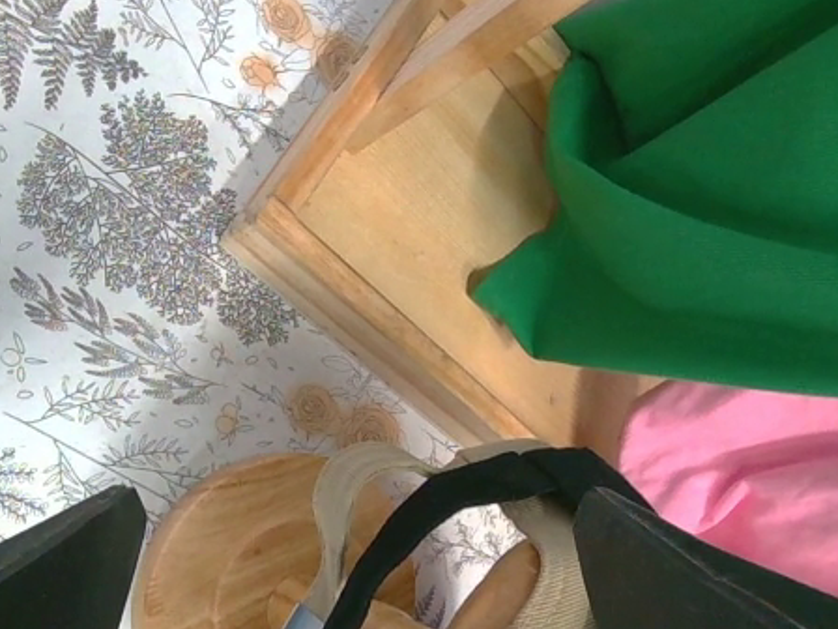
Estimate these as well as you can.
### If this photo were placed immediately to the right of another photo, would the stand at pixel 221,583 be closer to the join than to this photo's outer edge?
yes

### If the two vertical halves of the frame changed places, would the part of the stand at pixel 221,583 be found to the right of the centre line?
yes

